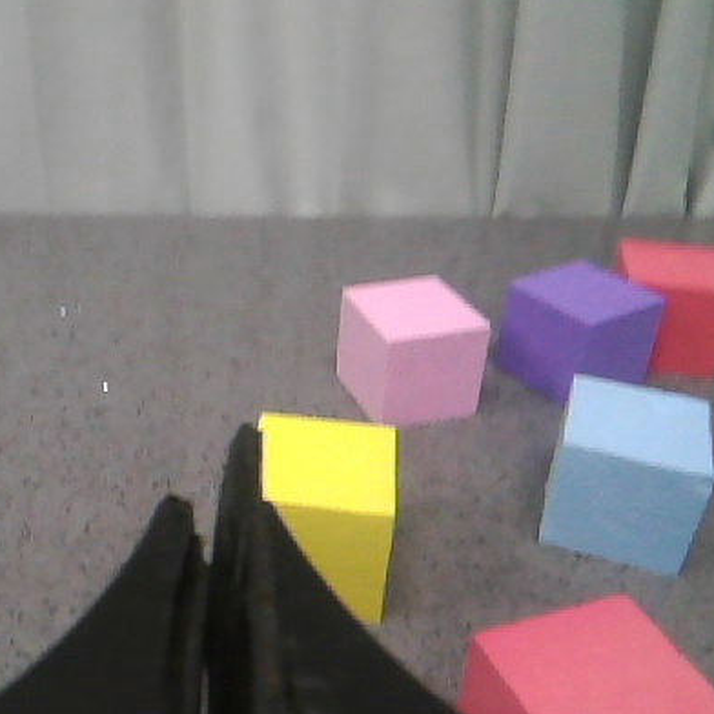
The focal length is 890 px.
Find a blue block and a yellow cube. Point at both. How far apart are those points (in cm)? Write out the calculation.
Blue block: at (631, 481), depth ≈ 38.4 cm
Yellow cube: at (326, 469), depth ≈ 36.7 cm
Offset across the image ≈ 13.1 cm
Depth offset = 38.4 - 36.7 = 1.7 cm
Distance = √(offset across the image² + depth offset²) = √(13.1² + 1.7²) = 13.2 cm
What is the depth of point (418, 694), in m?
0.075
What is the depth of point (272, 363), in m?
0.551
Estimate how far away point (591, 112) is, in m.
0.717
